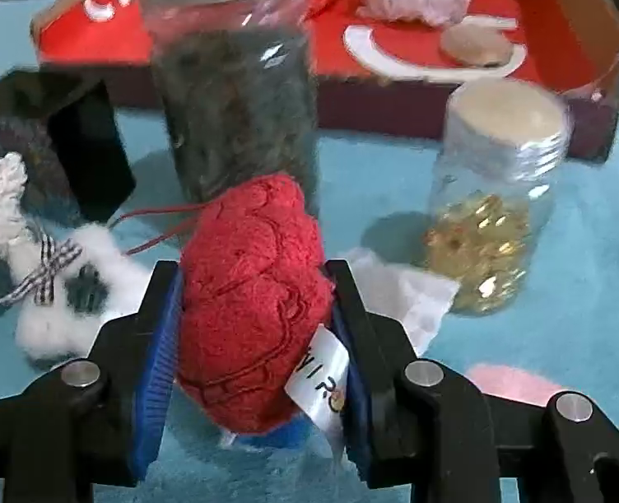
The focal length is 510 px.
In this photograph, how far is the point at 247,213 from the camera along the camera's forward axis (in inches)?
4.85

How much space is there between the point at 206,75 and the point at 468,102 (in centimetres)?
8.3

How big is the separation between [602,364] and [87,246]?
212mm

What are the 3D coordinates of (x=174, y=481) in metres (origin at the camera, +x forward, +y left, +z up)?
(0.148, 0.040, -0.076)

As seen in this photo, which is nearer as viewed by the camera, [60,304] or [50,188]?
[60,304]

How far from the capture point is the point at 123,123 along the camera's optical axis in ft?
0.96

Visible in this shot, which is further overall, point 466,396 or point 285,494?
point 285,494

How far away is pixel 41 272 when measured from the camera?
7.45 inches

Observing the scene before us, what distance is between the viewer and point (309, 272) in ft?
0.36

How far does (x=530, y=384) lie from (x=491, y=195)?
0.227 ft

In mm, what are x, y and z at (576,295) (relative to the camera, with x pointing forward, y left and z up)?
(187, -108, -23)

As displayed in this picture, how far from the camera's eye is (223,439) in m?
0.16

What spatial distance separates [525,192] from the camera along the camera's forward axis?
0.497 ft

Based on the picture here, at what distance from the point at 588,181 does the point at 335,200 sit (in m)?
0.13

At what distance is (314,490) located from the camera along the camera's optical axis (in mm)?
146

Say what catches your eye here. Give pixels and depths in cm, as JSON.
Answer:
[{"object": "red knitted soft toy", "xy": [253, 305], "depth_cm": 10.5}, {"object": "white pouch", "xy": [405, 293], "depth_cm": 17.5}, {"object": "checked bow", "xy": [45, 267], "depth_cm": 19.1}]

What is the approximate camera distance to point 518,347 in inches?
6.88

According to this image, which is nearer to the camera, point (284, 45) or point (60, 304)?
point (284, 45)
